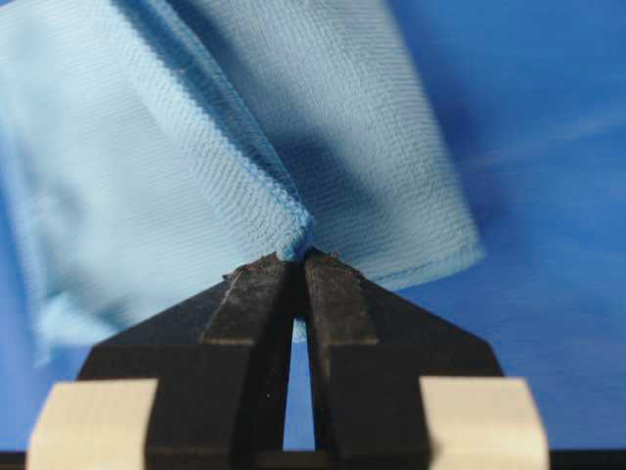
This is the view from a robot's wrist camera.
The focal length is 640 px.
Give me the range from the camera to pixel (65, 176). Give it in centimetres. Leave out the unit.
22
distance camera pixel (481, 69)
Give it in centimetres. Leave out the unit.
22
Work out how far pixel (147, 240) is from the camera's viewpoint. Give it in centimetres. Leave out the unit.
21
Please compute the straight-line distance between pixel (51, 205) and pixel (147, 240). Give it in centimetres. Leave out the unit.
4
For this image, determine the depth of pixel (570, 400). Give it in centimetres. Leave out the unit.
22
